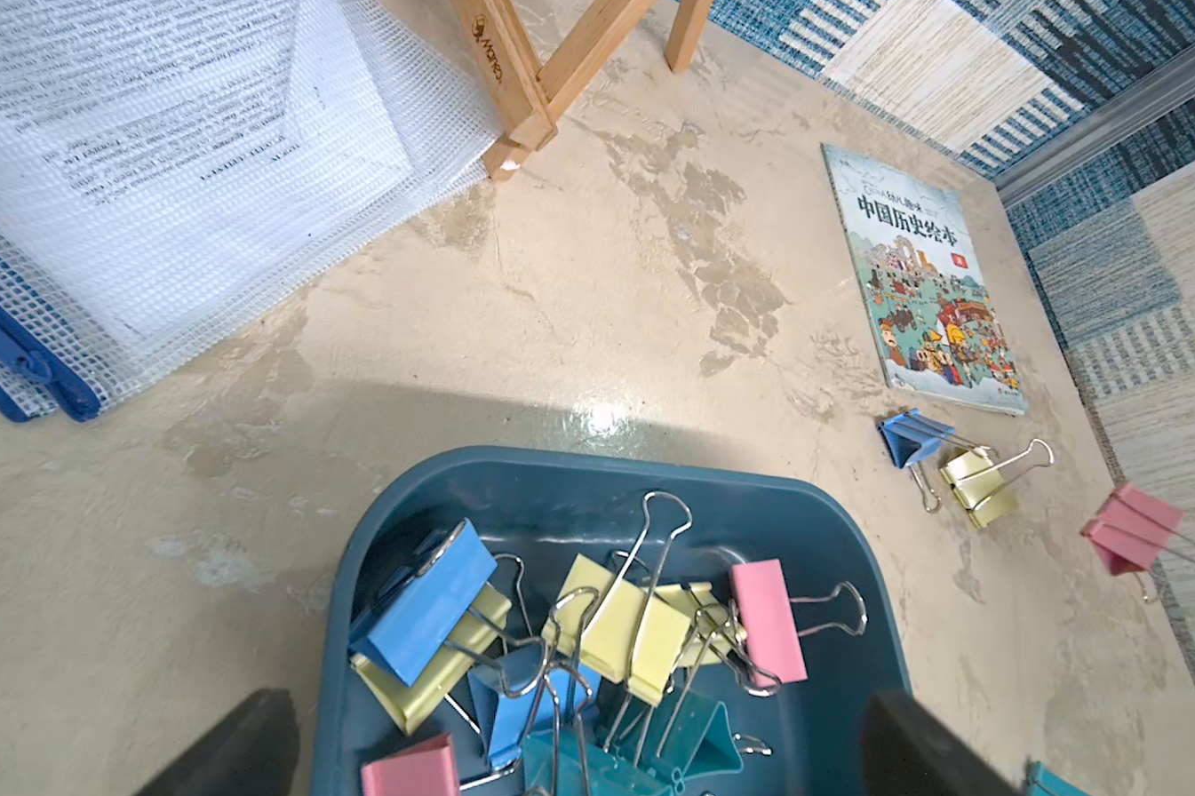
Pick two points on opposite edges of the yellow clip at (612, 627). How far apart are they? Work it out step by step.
True span ≈ 5.0 cm
Edge pixels: (560, 597), (676, 664)
Span in pixels = √((676 - 560)² + (664 - 597)²) = 134 px
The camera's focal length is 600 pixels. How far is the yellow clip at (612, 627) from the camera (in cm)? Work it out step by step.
Depth = focal length · true span / span in pixels = 600 · 5.0 / 134 = 22.4 cm
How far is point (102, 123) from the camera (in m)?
0.233
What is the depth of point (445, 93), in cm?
33.1
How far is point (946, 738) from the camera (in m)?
0.080
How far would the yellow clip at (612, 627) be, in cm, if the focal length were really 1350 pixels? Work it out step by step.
Depth = focal length · true span / span in pixels = 1350 · 5.0 / 134 = 50.4 cm
